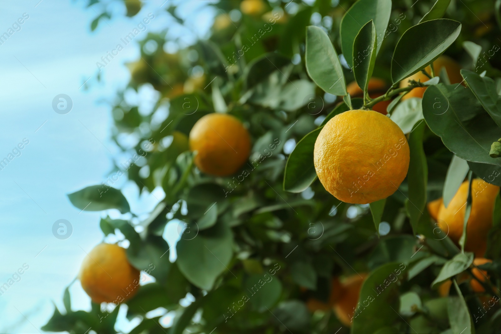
Q: How much is the distance from the green leaf @ 417,175 to the ripe orange fruit @ 361,156 (metres)?
A: Approx. 0.090 meters.
Q: what depth is the green leaf @ 417,175 at
(Unit: metres)
A: Approx. 0.491 meters.
Q: how far away is the ripe orange fruit @ 361,156 from the camera in this shot
(Unit: metres)
A: Approx. 0.425 meters.
Q: Estimate the distance from the camera to the point at 359,120. (Unit: metres)
A: Approx. 0.428 meters.
Q: How far does the point at 327,148 lie from the point of view of this shot (metres)?
A: Approx. 0.433 meters.
Q: Depth reading at the point at 338,128 (metres)?
A: Approx. 0.430 meters.
